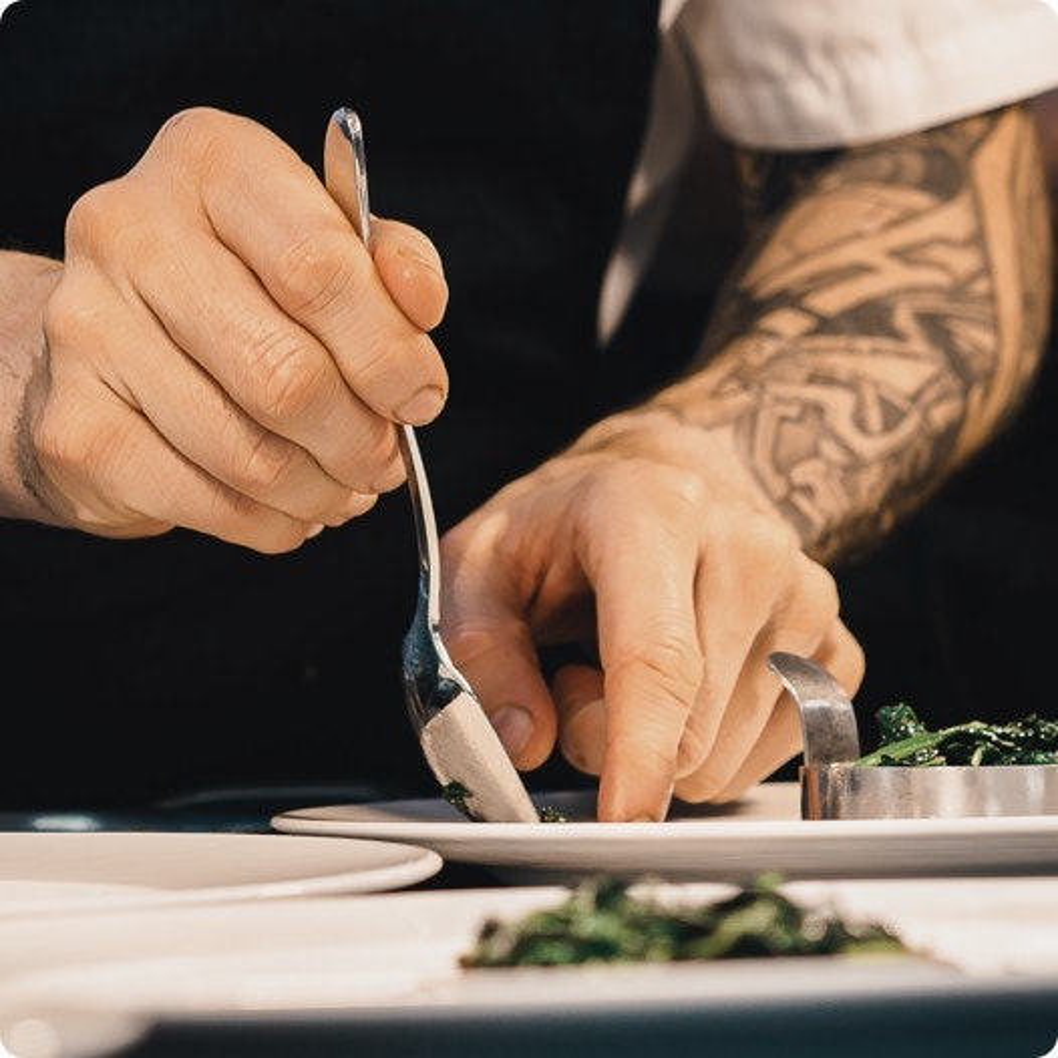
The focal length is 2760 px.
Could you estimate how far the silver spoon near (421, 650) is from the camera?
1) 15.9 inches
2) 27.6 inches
2)
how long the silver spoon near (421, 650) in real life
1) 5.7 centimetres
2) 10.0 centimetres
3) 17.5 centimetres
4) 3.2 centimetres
3)
